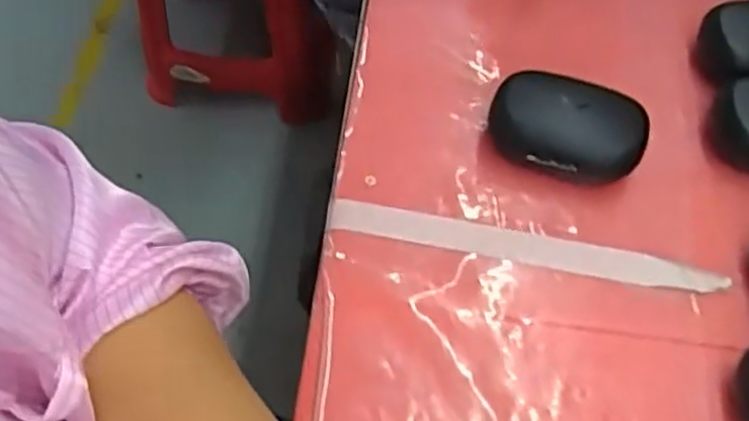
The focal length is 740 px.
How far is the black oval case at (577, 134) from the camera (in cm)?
42.1
